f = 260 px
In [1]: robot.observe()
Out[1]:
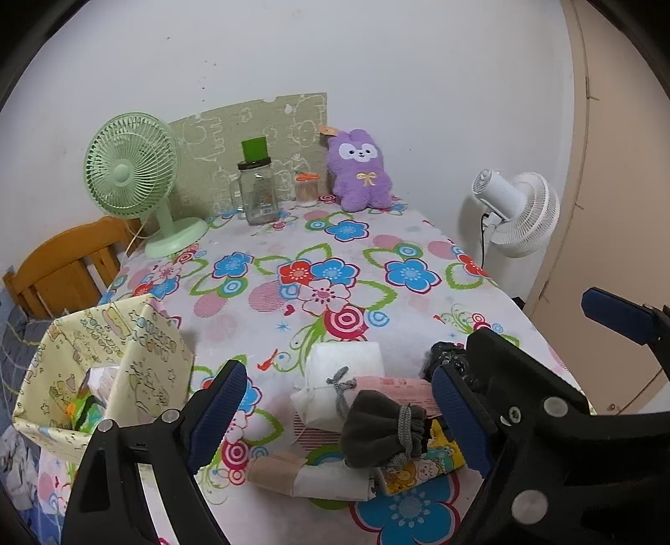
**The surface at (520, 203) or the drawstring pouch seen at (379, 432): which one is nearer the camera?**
The drawstring pouch seen at (379, 432).

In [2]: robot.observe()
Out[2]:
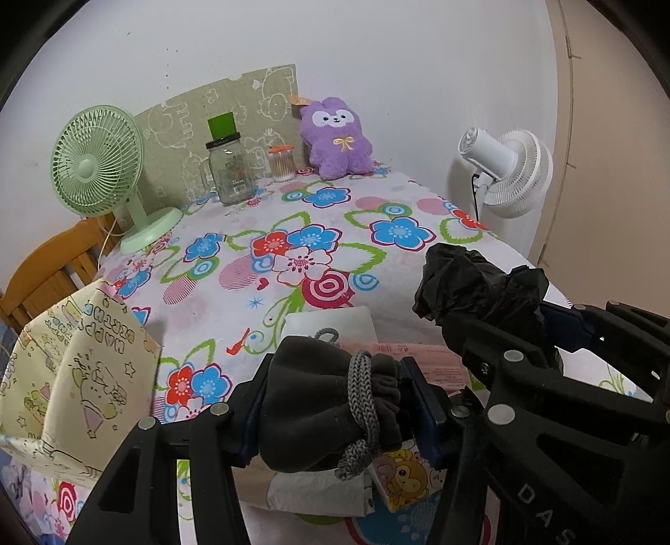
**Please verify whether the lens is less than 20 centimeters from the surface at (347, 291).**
no

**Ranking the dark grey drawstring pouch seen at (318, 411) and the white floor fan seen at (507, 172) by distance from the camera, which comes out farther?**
I'd go with the white floor fan.

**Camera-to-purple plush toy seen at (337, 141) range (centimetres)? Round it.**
I'd say 46 centimeters.

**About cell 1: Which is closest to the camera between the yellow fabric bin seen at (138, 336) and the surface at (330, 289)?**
The yellow fabric bin seen at (138, 336) is nearer.

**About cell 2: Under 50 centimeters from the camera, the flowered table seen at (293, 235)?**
yes

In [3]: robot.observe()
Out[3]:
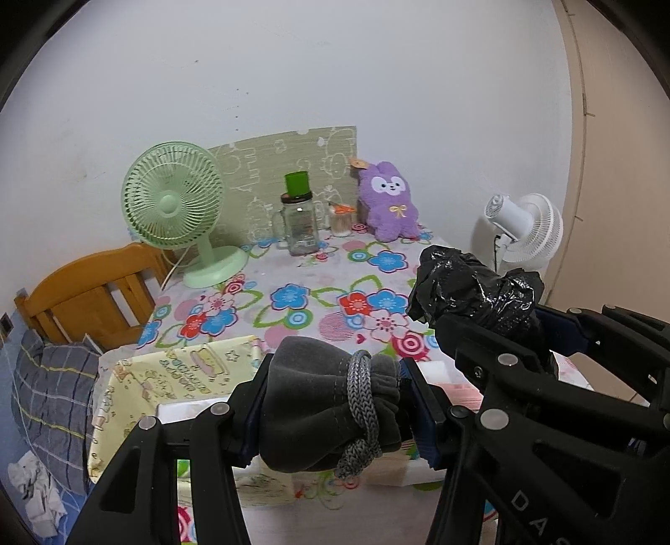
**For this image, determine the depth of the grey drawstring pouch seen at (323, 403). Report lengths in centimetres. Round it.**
Close to 8 centimeters.

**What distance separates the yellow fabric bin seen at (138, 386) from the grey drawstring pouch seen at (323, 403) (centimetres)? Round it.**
Close to 30 centimeters.

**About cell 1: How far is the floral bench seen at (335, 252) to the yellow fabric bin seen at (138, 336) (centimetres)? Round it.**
Around 32 centimeters, point to point.

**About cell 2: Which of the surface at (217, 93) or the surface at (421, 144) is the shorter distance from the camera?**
The surface at (217, 93) is nearer the lens.

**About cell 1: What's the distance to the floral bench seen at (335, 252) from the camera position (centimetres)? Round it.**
That's 42 centimeters.

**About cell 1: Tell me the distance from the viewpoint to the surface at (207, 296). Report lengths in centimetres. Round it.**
About 35 centimeters from the camera.

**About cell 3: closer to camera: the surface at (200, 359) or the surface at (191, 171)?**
The surface at (200, 359) is the nearer one.

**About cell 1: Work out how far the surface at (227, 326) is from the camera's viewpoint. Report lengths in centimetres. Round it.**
Approximately 30 centimeters.

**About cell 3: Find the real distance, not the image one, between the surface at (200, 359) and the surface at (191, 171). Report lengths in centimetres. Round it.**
About 32 centimeters.

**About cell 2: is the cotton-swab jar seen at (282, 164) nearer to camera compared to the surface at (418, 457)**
no

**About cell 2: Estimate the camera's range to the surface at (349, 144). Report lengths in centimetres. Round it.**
That's 46 centimeters.

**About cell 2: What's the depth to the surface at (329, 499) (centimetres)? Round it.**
Roughly 10 centimeters from the viewpoint.

